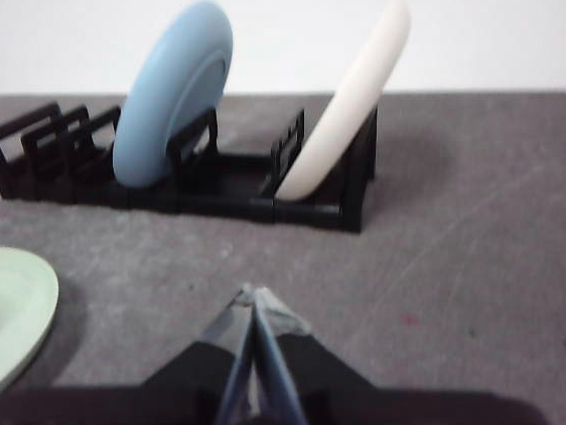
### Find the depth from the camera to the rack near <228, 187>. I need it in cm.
The camera is 48.4cm from the rack near <228, 187>.

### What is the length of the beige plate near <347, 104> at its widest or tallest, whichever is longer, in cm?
About 16.5cm, I think.

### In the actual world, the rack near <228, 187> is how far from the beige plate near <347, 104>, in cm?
~19.7cm

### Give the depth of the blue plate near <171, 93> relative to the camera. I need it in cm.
Estimated at 36.7cm.

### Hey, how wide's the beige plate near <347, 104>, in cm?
Maybe 3.0cm.

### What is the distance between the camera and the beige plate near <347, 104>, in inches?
12.5in or so.

